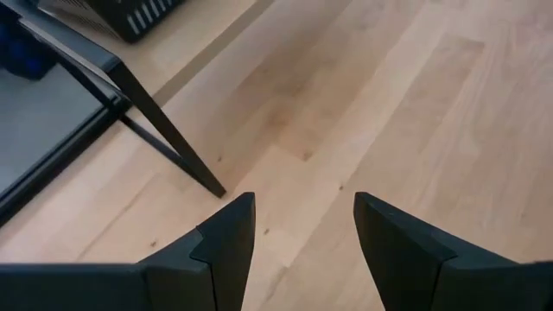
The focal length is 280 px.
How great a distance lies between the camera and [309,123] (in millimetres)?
328

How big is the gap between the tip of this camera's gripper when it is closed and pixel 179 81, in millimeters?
129

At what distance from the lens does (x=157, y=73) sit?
0.185m

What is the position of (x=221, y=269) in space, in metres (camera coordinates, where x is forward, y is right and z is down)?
(0.065, -0.013, 0.026)

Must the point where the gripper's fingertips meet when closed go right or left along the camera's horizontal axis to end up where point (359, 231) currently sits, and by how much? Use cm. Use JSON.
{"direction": "right", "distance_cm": 1.9}

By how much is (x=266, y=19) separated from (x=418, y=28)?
221mm

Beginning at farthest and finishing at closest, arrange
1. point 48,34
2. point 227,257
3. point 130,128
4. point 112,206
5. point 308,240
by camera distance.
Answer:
point 130,128
point 112,206
point 308,240
point 48,34
point 227,257

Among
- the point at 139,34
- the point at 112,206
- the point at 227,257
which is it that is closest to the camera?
the point at 227,257

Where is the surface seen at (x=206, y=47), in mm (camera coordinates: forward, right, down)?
(192, -50, -77)

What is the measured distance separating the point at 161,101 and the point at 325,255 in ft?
0.611

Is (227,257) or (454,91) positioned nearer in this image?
(227,257)

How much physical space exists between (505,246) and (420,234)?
0.229 metres

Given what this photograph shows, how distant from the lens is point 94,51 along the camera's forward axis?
0.153 meters

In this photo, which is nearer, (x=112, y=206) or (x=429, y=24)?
(x=112, y=206)

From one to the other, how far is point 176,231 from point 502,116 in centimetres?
36.3

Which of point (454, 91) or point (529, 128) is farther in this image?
point (454, 91)

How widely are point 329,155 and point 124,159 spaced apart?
0.251 m

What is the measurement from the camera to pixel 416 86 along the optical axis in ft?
1.080

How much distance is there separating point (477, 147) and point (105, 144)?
43.7 centimetres

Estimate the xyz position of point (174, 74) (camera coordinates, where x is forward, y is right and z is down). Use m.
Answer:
(0.182, -0.068, -0.055)

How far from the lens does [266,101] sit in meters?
0.355

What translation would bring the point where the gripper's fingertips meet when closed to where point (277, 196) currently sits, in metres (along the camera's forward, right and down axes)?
(0.179, -0.011, 0.020)

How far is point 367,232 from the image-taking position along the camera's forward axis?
9.3 cm

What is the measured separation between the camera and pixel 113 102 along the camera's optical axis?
1.218 ft

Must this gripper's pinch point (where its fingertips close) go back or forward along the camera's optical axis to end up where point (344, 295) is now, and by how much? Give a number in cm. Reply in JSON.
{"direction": "forward", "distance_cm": 12.4}

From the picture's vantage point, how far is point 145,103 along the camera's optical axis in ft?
0.563

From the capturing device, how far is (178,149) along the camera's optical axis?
0.212 metres
